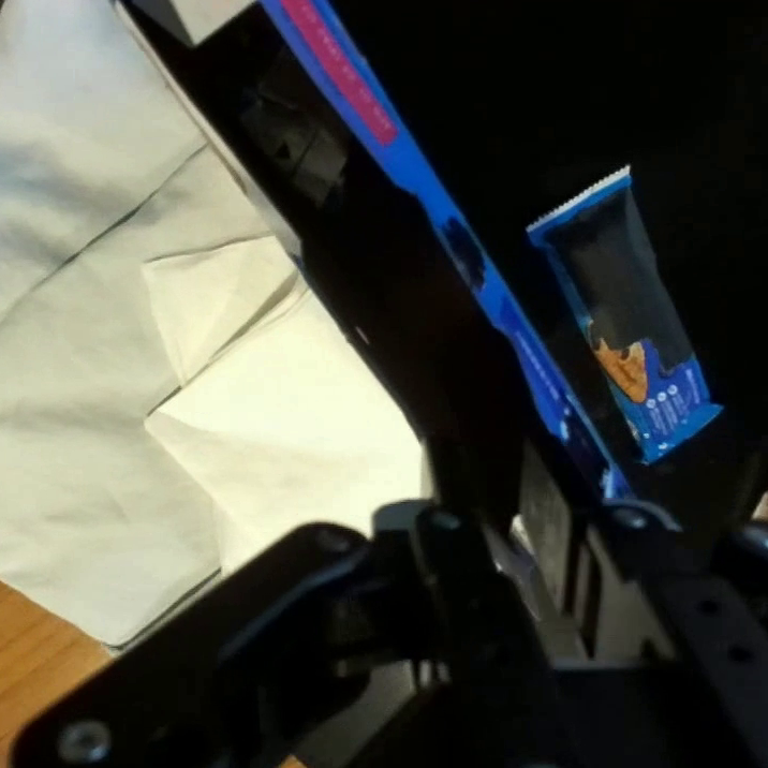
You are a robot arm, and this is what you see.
pale cloth pixel - [16, 353]
blue packet (x, y) - [628, 321]
